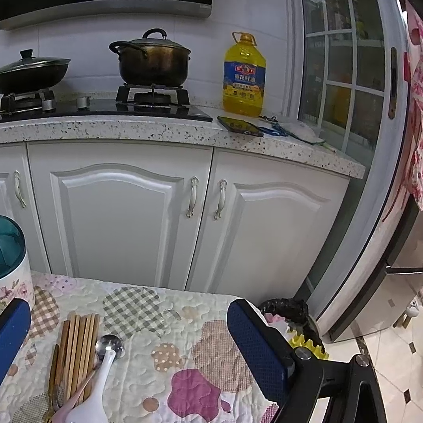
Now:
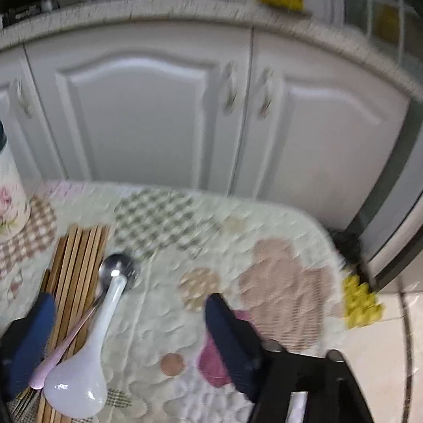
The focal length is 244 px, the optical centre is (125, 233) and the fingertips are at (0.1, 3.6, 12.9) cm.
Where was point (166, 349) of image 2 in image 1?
[145, 395]
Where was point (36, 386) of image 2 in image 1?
out of view
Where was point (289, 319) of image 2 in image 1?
[229, 372]
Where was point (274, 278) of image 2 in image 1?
[218, 347]
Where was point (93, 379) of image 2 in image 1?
[98, 417]
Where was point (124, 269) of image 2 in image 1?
[114, 345]
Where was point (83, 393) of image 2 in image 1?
out of view
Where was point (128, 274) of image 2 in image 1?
[117, 348]
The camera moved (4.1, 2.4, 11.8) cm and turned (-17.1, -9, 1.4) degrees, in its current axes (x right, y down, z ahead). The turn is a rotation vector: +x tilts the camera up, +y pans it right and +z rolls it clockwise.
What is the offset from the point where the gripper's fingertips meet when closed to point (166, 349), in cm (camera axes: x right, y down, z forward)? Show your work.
Match in image 1: (145, 395)
Lens distortion: too large to triangulate
Depth ≈ 19.7 cm
Right of the camera ≈ 3.6 cm
Down from the camera ≈ 10.3 cm
From the fingertips = (right, down, depth) − fingertips = (3.6, 10.3, 19.7) − (0.1, 3.6, 12.9) = (3.5, 6.7, 6.8) cm
If I closed now, would that point be between the fingertips? no
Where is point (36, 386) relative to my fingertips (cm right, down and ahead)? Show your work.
Match in image 1: out of view, so can't triangulate
Depth ≈ 17.5 cm
Right of the camera ≈ -8.0 cm
Down from the camera ≈ 13.7 cm
From the fingertips = (right, down, depth) − fingertips = (-8.0, 13.7, 17.5) − (0.1, 3.6, 12.9) = (-8.1, 10.1, 4.6) cm
If I closed now, would that point be between the fingertips? no
